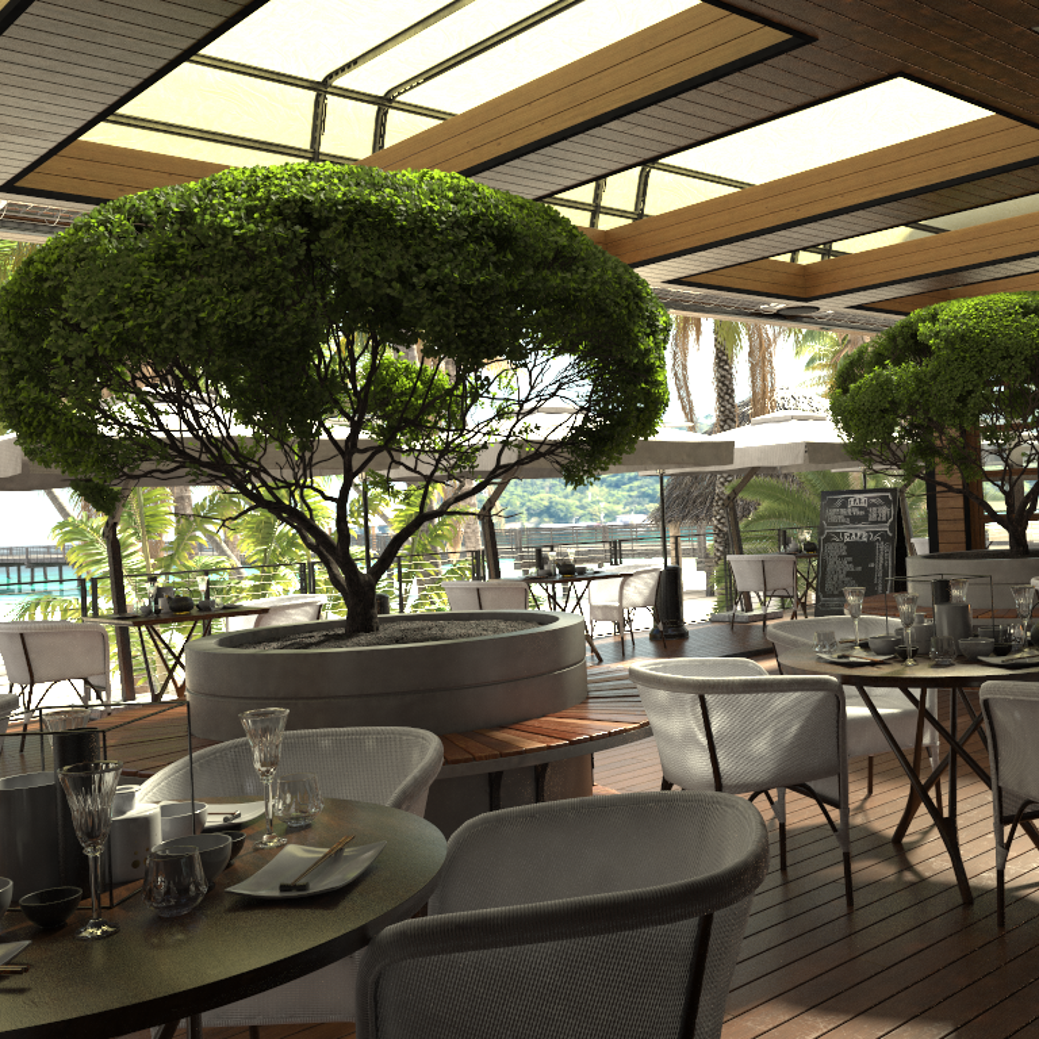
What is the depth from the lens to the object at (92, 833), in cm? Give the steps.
Edges: (90, 762), (90, 939)
True size across the line of sight ≈ 24.5 cm
Apparent size = 939 - 762 = 177 px
Focal length ≈ 1200 px
Depth = focal length · true size / apparent size = 1200 · 24.5 / 177 = 166.1 cm
